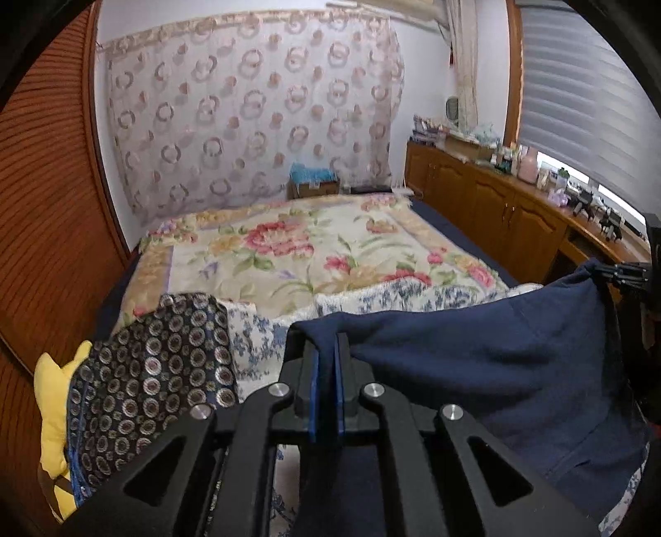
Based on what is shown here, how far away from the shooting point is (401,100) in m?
1.71

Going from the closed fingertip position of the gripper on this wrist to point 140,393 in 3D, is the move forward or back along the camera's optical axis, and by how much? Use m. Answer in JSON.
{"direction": "forward", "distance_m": 0.022}

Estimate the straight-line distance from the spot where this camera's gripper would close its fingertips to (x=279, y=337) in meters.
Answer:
0.44

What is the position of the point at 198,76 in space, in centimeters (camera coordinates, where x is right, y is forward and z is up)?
(-88.6, 115.9, 135.4)

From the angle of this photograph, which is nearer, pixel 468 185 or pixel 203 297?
pixel 203 297

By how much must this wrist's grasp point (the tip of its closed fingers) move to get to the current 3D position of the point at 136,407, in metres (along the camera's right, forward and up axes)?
(-0.158, 0.011, -0.074)

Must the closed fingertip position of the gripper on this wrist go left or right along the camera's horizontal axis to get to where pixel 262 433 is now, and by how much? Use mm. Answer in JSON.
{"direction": "left", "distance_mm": 17}

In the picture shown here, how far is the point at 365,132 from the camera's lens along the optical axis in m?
1.78

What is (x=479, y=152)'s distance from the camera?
1332 millimetres

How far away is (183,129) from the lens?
1.36m

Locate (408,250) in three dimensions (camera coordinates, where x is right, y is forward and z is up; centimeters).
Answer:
(31.1, 95.6, 9.2)

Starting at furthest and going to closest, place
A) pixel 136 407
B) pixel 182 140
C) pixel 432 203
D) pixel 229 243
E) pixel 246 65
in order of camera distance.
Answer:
pixel 432 203 → pixel 182 140 → pixel 246 65 → pixel 229 243 → pixel 136 407

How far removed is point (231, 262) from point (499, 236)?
1.50 meters

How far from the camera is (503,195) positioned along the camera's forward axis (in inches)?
47.76

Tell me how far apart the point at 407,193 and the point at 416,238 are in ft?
4.06

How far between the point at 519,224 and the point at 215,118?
2.07 meters

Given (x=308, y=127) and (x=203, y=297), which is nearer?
(x=203, y=297)

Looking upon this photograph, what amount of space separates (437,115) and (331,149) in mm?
1117

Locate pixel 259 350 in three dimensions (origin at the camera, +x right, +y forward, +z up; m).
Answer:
(-0.146, 0.506, -0.161)

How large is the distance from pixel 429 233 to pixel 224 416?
1154mm

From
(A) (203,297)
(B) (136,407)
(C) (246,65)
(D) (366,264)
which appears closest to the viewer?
(B) (136,407)

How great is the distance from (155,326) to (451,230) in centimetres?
123.4

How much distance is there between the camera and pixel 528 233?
109.0 cm

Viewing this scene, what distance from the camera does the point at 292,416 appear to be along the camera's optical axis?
0.07 meters

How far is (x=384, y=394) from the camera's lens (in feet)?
0.24

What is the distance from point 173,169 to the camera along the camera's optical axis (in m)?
1.49

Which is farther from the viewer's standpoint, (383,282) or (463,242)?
(463,242)
